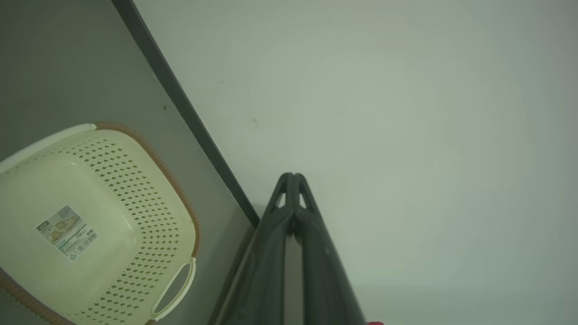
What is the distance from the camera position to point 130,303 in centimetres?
37.9

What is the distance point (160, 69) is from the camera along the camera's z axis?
53.7 centimetres

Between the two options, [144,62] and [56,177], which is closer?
[56,177]

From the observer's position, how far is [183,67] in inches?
20.71

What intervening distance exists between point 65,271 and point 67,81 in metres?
0.340

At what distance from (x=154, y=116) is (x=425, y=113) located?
657mm

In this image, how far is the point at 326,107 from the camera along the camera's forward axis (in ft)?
1.732

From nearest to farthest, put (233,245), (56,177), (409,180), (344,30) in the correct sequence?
(56,177)
(344,30)
(409,180)
(233,245)

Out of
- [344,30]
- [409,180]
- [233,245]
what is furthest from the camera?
[233,245]

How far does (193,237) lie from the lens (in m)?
0.432

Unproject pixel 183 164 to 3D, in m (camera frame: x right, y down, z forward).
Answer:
(-0.302, -0.022, 0.612)

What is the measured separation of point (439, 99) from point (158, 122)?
0.674 metres

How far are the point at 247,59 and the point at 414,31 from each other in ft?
1.145

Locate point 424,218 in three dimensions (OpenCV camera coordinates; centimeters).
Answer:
(40.8, 14.1, 65.2)

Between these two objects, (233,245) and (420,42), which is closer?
(420,42)

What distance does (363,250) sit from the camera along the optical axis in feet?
2.618

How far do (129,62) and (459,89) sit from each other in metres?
0.753

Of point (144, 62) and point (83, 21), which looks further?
point (144, 62)

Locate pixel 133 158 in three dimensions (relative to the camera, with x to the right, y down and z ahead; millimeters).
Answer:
(-256, -22, 349)

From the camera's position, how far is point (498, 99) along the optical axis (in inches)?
17.49

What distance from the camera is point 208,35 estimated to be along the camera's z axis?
0.476 m

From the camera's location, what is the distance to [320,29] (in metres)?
0.438

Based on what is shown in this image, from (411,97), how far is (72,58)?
69.8 cm
